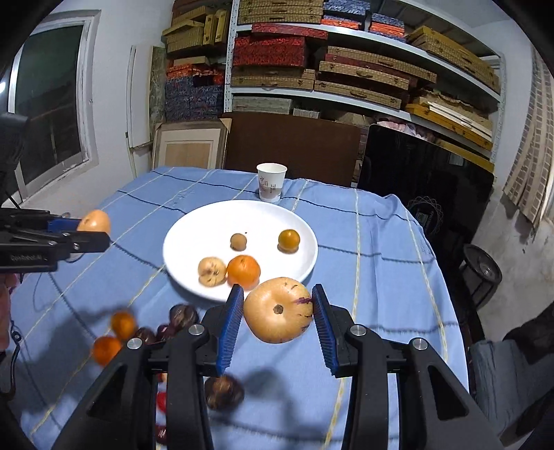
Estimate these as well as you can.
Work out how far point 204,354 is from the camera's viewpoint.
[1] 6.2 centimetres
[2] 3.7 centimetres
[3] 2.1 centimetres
[1] 6.2 centimetres
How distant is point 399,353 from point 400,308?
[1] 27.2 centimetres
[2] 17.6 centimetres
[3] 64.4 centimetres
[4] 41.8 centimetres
[1] 27.2 centimetres
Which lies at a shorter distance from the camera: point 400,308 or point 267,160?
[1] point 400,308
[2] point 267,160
[1] point 400,308
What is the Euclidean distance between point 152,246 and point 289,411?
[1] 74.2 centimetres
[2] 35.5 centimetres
[2] 35.5 centimetres
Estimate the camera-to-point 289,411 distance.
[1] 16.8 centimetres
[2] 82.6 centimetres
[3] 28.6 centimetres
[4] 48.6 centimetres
[1] 16.8 centimetres
